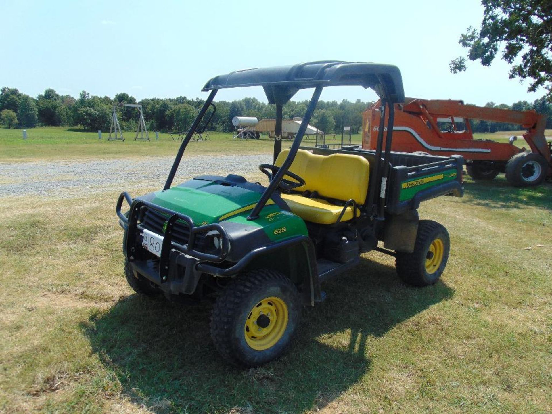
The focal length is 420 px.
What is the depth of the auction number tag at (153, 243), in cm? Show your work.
Edges: (143, 229), (160, 256)
Real size ≈ 23.8 cm
Size in pixels = √((160 - 143)² + (256 - 229)²) = 32 px
Depth = focal length · real size / size in pixels = 420 · 23.8 / 32 = 312.4 cm
